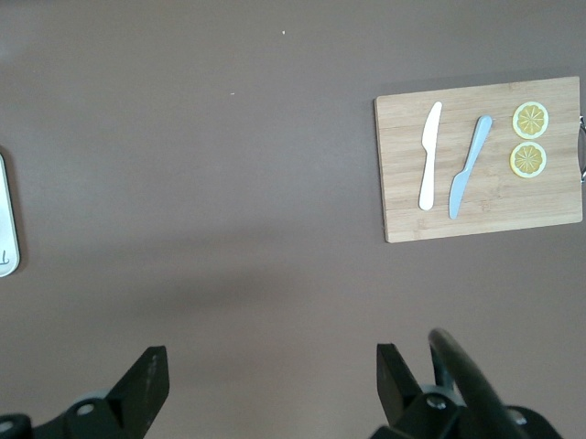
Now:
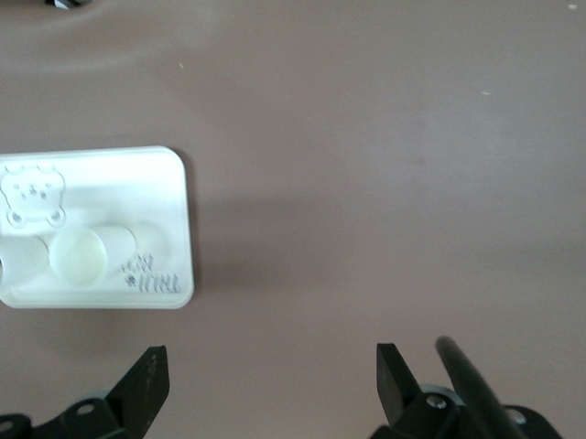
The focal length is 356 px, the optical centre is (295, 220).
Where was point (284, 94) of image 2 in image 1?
[82, 99]
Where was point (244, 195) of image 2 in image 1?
[57, 180]
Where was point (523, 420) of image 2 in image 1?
on the gripper
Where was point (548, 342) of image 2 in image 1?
[298, 278]
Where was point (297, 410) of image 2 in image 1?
[116, 354]
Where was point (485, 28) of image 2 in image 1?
[227, 47]
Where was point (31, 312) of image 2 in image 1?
out of view
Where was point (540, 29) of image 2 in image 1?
[264, 48]
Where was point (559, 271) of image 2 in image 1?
[300, 223]
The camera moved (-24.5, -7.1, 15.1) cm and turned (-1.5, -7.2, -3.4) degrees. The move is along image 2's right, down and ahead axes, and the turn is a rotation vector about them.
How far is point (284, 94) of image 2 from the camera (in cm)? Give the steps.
Match in image 1: (82, 99)
Lens distortion: small
Corrected for the turn = (82, 99) rotated by (1.5, 7.2, 3.4) degrees = (144, 86)
Parallax in x = 144 - 284 = -140 px
Pixels from centre = 144 - 295 = -151 px
Depth = (focal length * move right - pixels from centre * move ahead) / parallax = (356 * (-24.5) - (-151) * 15.1) / (-140) = (-8722 - (-2280.1)) / (-140) = -6441.9 / (-140) = 46.0 cm
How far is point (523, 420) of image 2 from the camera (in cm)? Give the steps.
Match in image 1: it moves with the camera, so can't triangulate
Estimated depth ~ 9.2 cm
